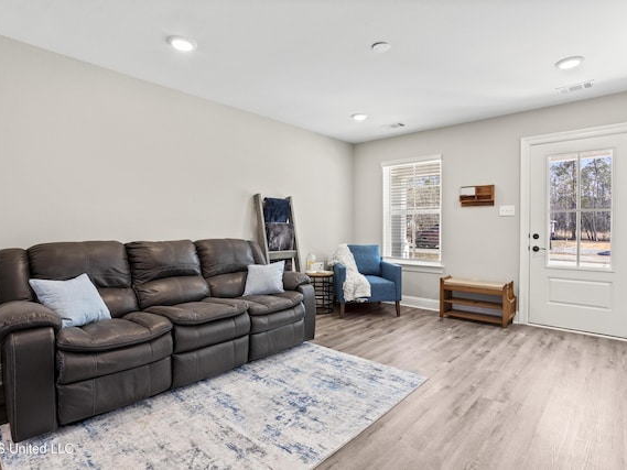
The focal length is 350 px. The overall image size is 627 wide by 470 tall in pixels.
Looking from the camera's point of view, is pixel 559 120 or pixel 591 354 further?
pixel 559 120

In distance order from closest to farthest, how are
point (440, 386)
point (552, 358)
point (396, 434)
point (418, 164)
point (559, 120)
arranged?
point (396, 434) → point (440, 386) → point (552, 358) → point (559, 120) → point (418, 164)

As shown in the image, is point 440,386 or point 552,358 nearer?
point 440,386

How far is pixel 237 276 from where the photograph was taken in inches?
138

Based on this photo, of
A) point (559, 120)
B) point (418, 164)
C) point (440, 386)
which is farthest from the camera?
point (418, 164)

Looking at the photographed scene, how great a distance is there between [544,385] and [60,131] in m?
4.18

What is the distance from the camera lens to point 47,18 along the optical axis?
2.39 meters

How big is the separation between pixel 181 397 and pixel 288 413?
0.76 metres

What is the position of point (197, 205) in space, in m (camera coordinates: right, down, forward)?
(-1.21, -0.31, 3.77)

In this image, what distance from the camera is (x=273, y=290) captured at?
11.1ft

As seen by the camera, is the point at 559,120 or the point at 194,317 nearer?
the point at 194,317

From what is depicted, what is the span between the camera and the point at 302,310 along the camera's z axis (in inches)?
131

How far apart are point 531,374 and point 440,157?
297 centimetres

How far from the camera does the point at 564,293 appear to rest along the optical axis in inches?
148

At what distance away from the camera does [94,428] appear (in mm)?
2053

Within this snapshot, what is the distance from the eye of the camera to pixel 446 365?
2.88m

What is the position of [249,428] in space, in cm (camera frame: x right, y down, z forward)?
(-36, 110, 202)

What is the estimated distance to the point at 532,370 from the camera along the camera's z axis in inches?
109

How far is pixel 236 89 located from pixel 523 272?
3765 mm

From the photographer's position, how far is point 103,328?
223 cm

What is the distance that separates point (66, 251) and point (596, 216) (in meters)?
4.82

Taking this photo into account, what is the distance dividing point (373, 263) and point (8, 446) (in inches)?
155

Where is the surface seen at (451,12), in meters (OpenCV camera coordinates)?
(0.87, -1.40, 2.18)
